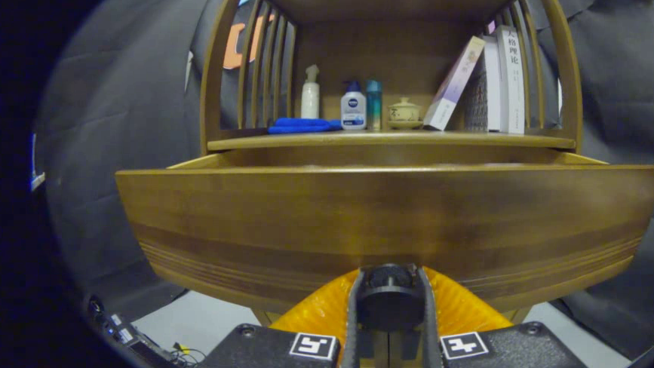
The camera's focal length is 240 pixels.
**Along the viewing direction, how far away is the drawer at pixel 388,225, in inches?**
5.1

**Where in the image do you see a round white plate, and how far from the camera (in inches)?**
Can't see any round white plate.

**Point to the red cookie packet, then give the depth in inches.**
Not in the image.

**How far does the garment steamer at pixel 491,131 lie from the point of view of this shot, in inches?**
Garment steamer not found.

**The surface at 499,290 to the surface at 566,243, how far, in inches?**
2.6

